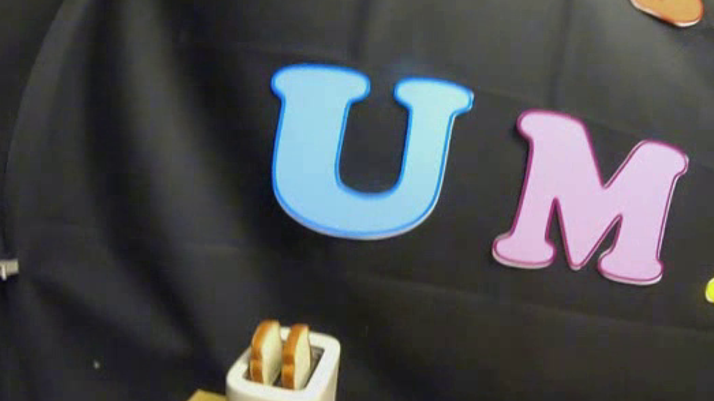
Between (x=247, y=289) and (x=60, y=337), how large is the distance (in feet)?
1.411

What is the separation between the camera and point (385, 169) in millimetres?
731

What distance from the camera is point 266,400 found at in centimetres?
45.6

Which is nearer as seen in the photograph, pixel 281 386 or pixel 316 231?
pixel 281 386

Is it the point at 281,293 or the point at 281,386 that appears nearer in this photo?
the point at 281,386

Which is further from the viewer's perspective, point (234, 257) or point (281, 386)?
point (234, 257)

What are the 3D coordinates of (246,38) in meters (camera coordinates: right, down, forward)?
(-0.200, -0.332, 0.716)

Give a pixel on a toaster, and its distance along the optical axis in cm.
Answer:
(283, 375), 49.2 cm

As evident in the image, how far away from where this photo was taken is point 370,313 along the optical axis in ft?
2.386

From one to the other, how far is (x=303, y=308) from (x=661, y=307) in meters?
0.704

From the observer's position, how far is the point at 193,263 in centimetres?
72.5

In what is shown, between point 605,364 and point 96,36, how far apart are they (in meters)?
1.247

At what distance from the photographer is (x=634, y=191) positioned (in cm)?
69.3

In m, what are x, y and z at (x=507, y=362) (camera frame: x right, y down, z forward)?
(0.272, 0.330, 0.707)

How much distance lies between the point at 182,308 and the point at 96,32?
0.642 meters

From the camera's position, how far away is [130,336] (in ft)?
2.373

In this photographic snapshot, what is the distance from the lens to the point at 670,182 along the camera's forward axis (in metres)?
0.686

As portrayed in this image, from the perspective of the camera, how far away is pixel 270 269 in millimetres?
735
